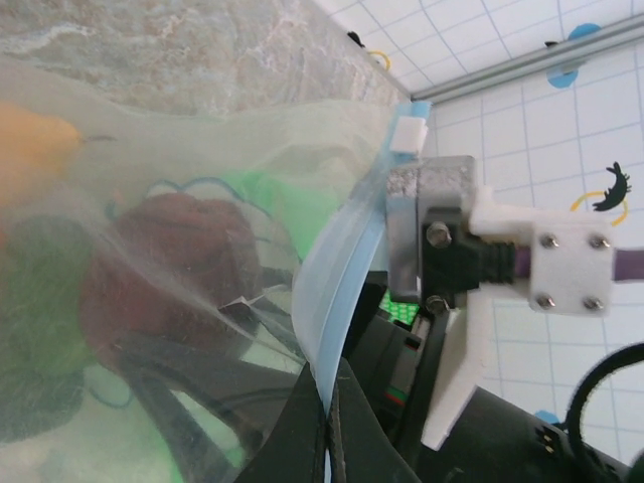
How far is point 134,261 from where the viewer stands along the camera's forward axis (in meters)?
0.298

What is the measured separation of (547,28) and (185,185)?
2.200 ft

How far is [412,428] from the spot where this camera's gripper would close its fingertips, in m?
0.043

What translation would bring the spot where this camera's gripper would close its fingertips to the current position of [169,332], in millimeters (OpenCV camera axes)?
(-115, 34, 199)

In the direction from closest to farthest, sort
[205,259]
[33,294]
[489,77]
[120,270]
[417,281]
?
[417,281] < [33,294] < [120,270] < [205,259] < [489,77]

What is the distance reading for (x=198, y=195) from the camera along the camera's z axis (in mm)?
348

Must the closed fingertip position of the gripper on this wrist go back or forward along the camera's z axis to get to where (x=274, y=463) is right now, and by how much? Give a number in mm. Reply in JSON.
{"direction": "back", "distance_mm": 41}

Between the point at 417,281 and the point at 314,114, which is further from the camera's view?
the point at 314,114

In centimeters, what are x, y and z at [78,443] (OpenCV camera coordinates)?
(-16.5, 13.6, 26.6)

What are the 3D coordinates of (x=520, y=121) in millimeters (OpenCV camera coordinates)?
(385, -235, 753)

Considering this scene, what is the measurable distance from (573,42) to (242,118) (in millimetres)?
627

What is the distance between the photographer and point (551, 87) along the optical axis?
72.5 centimetres

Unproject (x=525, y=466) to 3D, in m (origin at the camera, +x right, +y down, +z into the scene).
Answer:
(0.064, 0.070, 0.122)

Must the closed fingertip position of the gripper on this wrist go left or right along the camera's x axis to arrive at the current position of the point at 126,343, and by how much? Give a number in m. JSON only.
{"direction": "left", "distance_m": 0.142}

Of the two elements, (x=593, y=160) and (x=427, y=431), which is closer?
(x=427, y=431)

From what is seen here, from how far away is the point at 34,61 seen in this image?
0.275 m

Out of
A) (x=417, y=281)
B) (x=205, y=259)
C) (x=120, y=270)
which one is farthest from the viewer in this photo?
(x=205, y=259)

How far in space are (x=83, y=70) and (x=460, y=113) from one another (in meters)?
0.725

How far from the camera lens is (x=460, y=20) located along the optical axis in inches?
25.31

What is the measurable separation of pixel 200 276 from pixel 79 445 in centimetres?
14.0

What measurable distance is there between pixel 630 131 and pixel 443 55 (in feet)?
1.118

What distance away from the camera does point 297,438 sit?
0.060m

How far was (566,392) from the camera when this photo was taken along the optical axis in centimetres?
65.8

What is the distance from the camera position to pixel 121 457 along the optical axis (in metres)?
0.282

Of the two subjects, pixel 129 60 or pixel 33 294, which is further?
pixel 129 60

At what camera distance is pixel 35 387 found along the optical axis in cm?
25.2

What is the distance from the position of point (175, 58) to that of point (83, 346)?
0.265 metres
